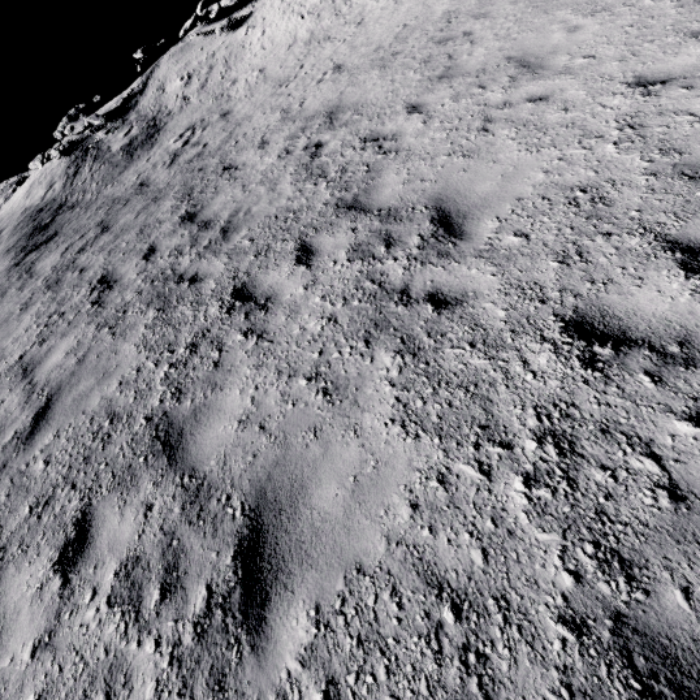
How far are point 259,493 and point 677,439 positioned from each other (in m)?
2.90

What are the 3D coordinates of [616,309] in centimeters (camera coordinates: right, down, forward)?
(209, -34, 343)

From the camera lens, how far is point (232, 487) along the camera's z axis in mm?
3573

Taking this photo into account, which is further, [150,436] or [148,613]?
[150,436]

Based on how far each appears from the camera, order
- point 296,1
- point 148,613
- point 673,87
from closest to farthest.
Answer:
point 148,613 < point 673,87 < point 296,1

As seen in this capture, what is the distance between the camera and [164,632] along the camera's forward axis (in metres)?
2.95

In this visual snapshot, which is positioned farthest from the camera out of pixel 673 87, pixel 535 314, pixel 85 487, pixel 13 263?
pixel 13 263

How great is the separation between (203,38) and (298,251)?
21.7 meters

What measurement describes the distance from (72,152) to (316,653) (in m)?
22.9

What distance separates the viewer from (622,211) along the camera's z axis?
4.08m

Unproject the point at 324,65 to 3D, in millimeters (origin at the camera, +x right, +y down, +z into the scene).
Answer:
(-827, -8932, 12578)

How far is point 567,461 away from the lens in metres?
2.83

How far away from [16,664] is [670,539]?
179 inches

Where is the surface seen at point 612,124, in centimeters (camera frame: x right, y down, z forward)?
(311, -271, 505)

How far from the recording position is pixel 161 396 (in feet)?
15.6

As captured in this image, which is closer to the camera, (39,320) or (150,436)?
(150,436)

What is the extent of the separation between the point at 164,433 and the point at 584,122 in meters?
6.22

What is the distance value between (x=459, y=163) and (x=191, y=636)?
19.7 ft

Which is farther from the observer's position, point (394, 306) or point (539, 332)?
point (394, 306)

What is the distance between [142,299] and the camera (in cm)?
665

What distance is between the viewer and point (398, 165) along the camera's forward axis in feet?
21.2

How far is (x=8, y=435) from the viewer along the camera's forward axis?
5308 millimetres

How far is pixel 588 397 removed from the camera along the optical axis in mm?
3053
